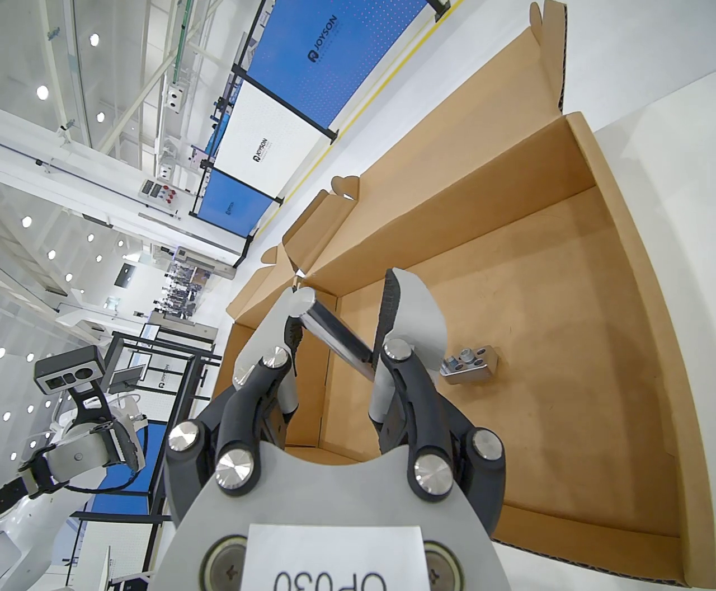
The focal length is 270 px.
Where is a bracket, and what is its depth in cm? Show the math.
Position in the image: (470, 364)
Opposite edges: (467, 348), (471, 382)
Span in pixels = √((471 − 467)² + (382 − 348)²) = 34 px
Real span ≈ 2.5 cm
Depth = focal length × real span / span in pixels = 270 × 2.5 / 34 = 19.9 cm
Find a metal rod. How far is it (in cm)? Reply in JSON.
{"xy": [335, 336], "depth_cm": 11.3}
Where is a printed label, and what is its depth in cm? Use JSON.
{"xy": [331, 553], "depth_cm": 4.5}
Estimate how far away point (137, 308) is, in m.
4.933
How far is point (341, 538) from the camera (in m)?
0.047
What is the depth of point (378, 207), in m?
0.310
